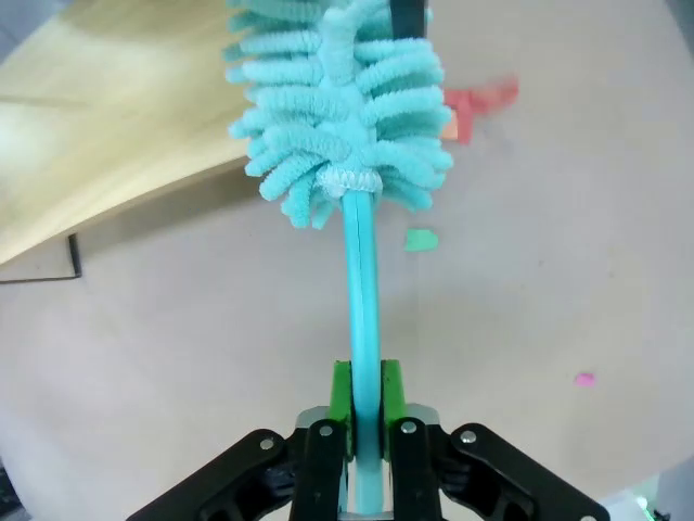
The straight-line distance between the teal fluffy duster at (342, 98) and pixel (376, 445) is 11.5 cm.
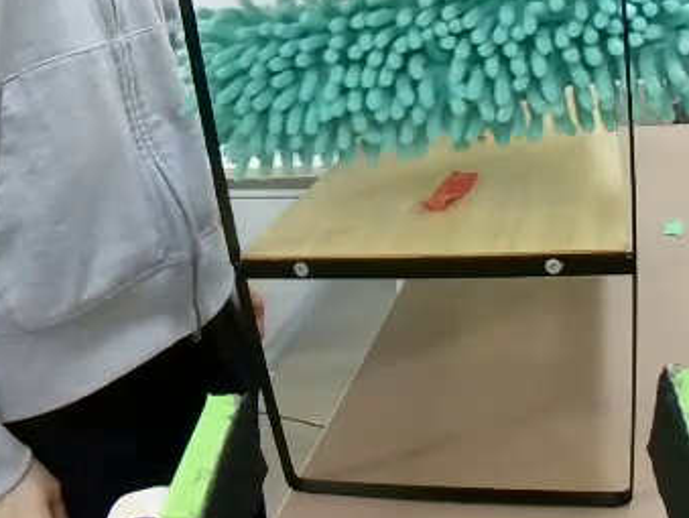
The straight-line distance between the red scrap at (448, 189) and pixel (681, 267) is 31.5 cm.
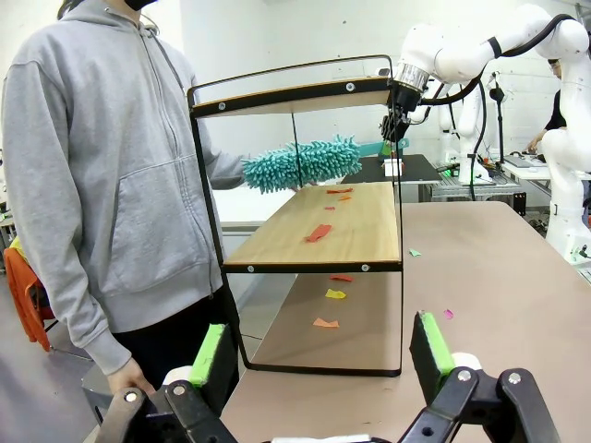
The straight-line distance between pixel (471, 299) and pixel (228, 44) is 255.7 cm.
